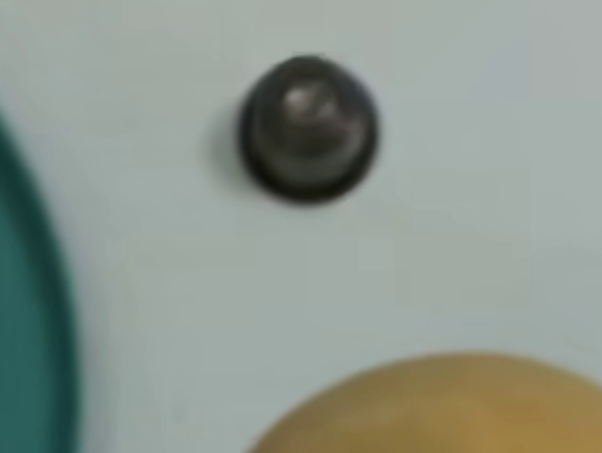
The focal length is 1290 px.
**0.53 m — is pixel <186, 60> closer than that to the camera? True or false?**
True.

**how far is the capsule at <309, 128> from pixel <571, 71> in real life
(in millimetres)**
Approximately 74 mm.

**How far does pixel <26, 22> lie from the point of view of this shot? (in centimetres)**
Approximately 34.1 cm.

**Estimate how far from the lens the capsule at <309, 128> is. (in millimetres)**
Approximately 316 mm.

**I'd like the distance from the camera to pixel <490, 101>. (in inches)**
Approximately 13.3 in.

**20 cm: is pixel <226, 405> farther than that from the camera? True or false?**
True.

